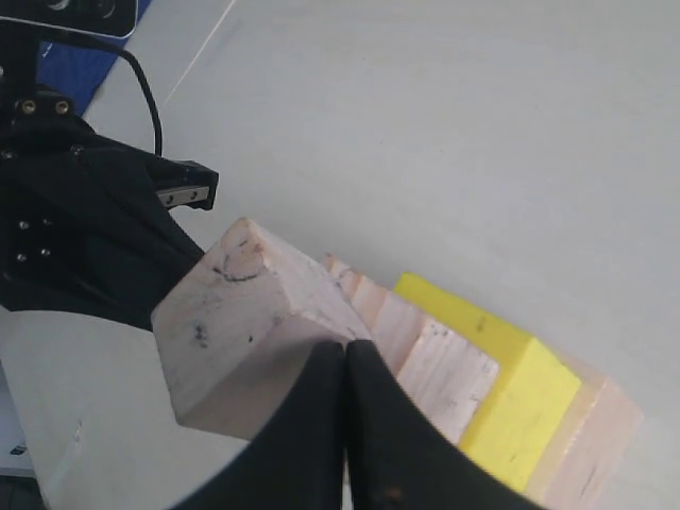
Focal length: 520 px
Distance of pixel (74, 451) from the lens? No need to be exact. 53 cm
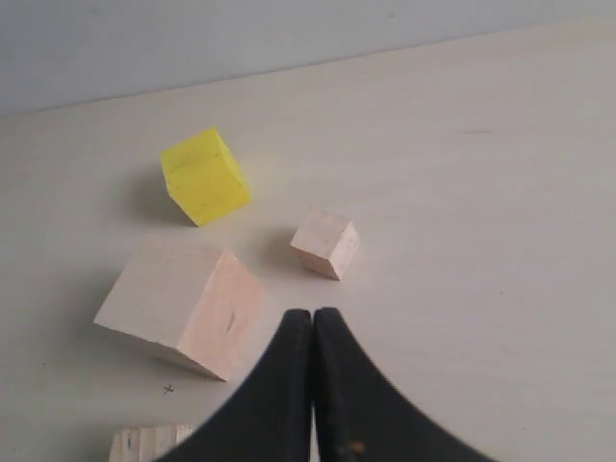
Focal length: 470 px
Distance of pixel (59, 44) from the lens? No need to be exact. 61 cm
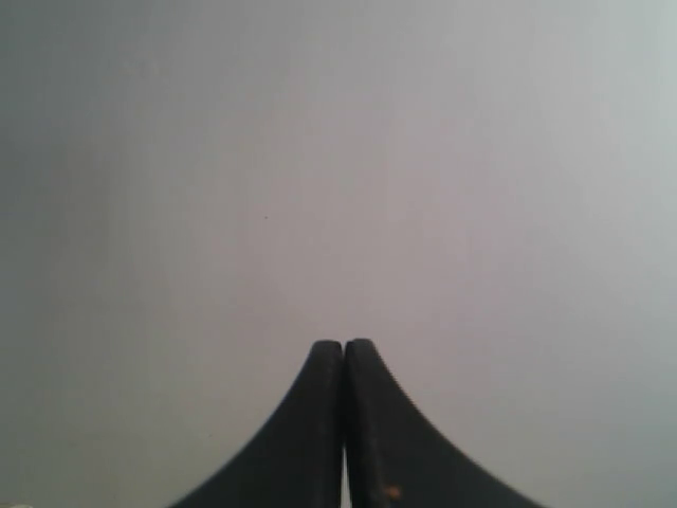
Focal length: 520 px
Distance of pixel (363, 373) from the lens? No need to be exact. 10 cm
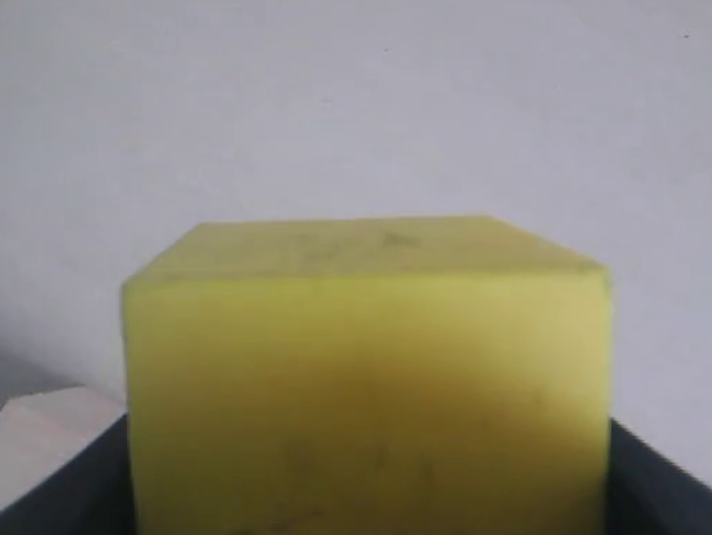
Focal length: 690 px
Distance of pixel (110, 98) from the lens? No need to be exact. 34 cm
